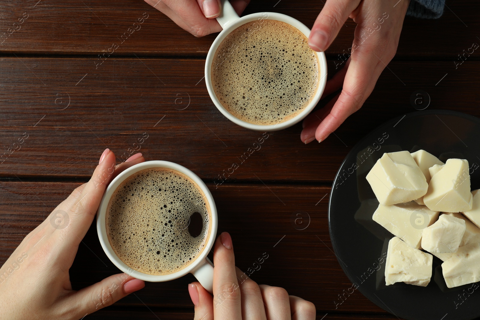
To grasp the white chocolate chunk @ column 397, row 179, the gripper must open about 1.7 inches.
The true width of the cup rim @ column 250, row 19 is 3.3 inches.
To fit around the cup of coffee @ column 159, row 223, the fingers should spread 3.3 inches.
